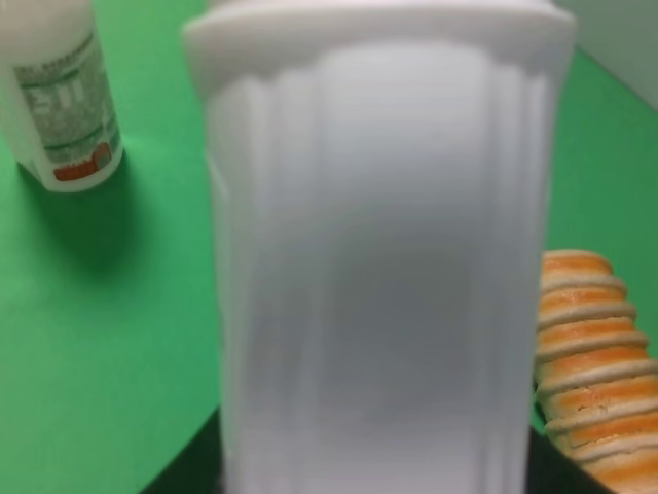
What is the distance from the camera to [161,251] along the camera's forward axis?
0.327 metres

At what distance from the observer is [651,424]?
27.8 centimetres

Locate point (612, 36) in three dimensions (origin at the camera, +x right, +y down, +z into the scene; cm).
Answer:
(19.6, -14.8, 43.2)

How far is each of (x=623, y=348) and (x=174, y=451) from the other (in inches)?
8.39

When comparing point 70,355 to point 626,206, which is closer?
point 70,355

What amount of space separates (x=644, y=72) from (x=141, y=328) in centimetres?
36.7

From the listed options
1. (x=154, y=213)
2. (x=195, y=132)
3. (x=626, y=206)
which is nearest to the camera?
(x=154, y=213)

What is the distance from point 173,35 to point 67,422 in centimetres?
24.9

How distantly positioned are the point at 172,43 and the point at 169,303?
0.181 meters

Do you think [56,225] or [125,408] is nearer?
[125,408]

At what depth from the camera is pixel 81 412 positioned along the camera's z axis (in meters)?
0.282

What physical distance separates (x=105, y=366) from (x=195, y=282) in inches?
2.35

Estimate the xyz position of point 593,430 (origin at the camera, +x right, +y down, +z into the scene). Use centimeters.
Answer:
(12.0, 8.0, 28.1)

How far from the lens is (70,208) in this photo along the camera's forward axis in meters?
0.330

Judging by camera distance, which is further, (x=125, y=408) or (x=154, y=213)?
(x=154, y=213)

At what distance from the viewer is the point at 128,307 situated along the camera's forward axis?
0.309 m

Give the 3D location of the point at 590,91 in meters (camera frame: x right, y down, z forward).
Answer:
(0.186, -0.114, 0.443)

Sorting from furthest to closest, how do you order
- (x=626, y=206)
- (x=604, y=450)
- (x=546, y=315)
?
(x=626, y=206) → (x=546, y=315) → (x=604, y=450)

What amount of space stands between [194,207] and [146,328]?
0.075 m

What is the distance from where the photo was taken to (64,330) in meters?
0.298

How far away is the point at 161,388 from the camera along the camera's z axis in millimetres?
293

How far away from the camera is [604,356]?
0.291 metres

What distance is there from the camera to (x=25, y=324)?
0.296 meters
